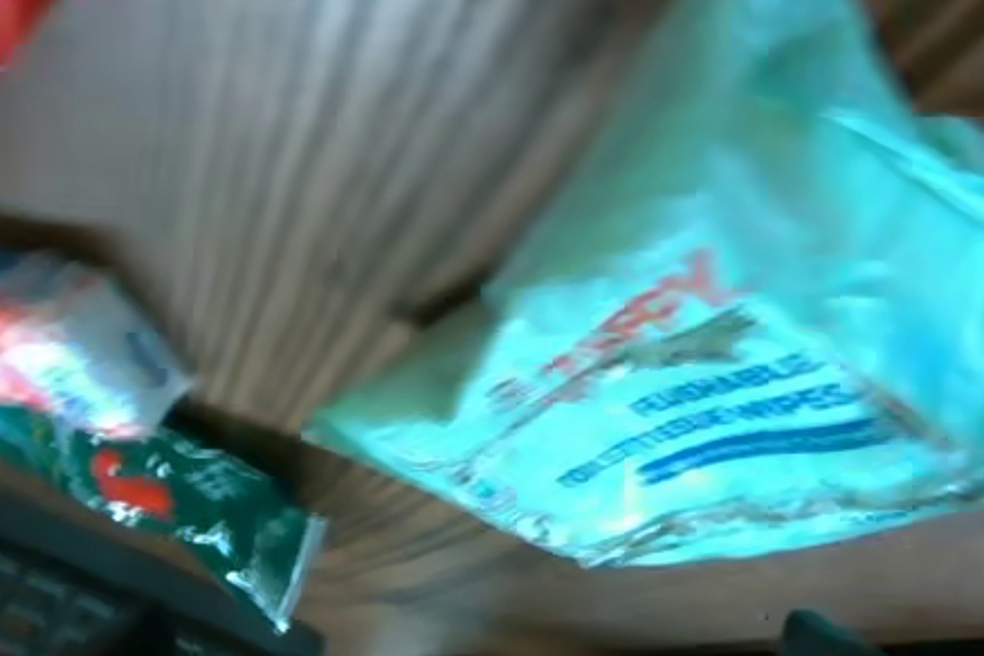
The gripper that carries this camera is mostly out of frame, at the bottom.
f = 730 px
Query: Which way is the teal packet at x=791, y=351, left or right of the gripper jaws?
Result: Right, I think.
